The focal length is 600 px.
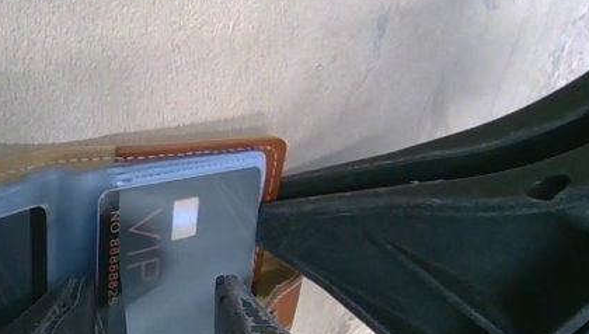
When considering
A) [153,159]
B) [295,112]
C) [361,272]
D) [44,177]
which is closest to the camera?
[44,177]

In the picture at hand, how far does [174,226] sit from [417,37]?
0.467 ft

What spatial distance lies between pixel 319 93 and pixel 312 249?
0.191 feet

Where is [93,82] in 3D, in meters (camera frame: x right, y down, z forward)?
(-0.048, -0.020, 0.139)

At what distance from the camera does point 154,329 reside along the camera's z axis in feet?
0.502

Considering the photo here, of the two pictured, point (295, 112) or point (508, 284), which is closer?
point (508, 284)

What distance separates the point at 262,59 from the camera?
184 millimetres

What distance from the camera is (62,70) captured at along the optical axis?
132 millimetres

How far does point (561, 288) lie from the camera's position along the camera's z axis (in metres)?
0.163

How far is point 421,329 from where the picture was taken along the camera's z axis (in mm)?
181

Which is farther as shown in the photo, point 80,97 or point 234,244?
point 234,244

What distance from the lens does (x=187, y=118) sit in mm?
166

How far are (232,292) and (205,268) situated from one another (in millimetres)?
36

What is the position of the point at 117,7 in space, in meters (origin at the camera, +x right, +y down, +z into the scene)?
(-0.042, -0.038, 0.139)

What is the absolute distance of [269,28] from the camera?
7.19 inches

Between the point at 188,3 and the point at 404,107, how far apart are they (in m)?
0.124

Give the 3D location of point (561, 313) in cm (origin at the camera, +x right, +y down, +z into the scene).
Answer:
(6.4, 3.6, 16.0)

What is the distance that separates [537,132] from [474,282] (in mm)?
43

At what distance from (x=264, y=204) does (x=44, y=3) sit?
0.278ft

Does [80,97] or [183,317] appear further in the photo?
[183,317]

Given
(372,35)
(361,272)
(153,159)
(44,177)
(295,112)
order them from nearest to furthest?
(44,177), (153,159), (361,272), (295,112), (372,35)

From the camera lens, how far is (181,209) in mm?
151

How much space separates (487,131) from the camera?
0.604 ft
